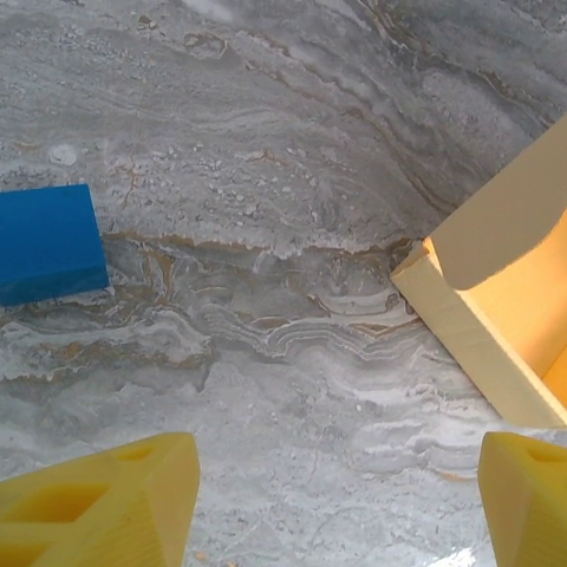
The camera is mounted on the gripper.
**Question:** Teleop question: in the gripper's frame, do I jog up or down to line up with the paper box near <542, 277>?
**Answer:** Down.

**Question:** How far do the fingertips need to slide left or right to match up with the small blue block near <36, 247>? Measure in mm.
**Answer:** 103 mm to the left.

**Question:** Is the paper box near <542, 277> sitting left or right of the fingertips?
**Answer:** Right.

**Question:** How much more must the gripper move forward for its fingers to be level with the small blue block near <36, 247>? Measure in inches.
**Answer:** 3.0 in.

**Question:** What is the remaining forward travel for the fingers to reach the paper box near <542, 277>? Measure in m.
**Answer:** 0.184 m.

